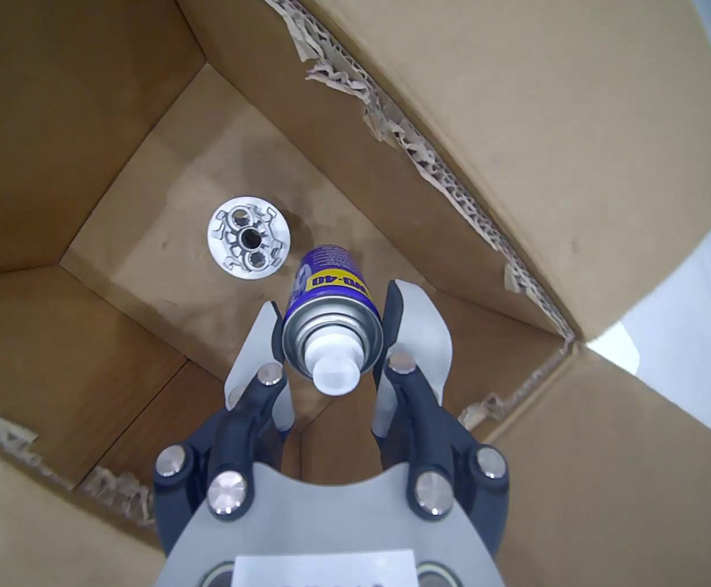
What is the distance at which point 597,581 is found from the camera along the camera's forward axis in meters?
0.092

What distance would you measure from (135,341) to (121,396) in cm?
6.2

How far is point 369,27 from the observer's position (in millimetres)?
90

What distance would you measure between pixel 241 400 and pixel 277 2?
5.32 inches

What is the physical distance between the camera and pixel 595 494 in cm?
10.8

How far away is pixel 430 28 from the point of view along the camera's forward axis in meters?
0.092

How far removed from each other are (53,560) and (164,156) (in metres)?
0.268

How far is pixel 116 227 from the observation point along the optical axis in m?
0.228

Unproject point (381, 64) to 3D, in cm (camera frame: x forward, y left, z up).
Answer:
(9.4, -0.9, 7.9)

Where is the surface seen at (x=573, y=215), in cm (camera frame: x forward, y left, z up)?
(11.7, -9.2, 3.2)

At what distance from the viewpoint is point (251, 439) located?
0.069 metres

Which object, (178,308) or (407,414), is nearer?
(407,414)

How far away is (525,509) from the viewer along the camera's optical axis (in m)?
0.119

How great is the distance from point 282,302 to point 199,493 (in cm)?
21.0

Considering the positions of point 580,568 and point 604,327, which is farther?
point 604,327

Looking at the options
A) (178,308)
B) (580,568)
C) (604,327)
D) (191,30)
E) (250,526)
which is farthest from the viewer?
(178,308)

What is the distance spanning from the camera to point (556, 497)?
0.377ft
